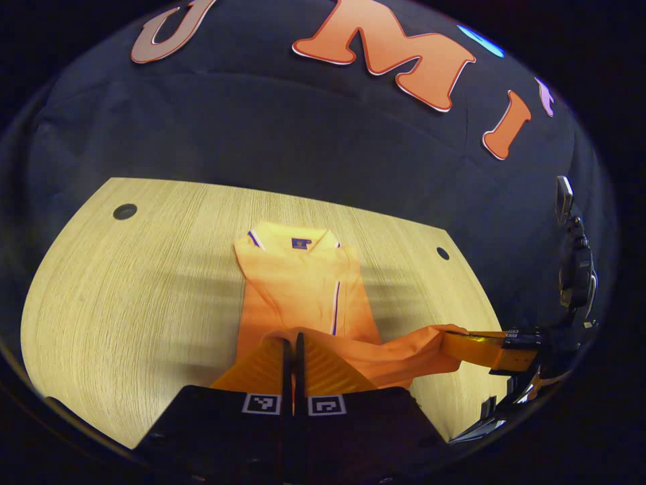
**Distance from camera to the spot at column 334, row 114: does it exceed 590 millimetres?**
no

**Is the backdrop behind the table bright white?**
No, the backdrop is dark.

**Can you tell how far the pale wood-grain table at column 133, row 303 is from the camera?**
214 millimetres

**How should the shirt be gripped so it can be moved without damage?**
Pinch the fabric gently, without yanking.

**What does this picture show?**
A gripper is over an orange collared shirt on a light wood table, with another gripper holding part of the shirt at the right and large letters on a dark backdrop behind.

**checking depth order, the spot at column 258, row 386 or the spot at column 332, row 207 nearer the camera?**
the spot at column 258, row 386

**What's the length of the vector from the pale wood-grain table at column 133, row 303 to the spot at column 334, row 114?**
520 millimetres

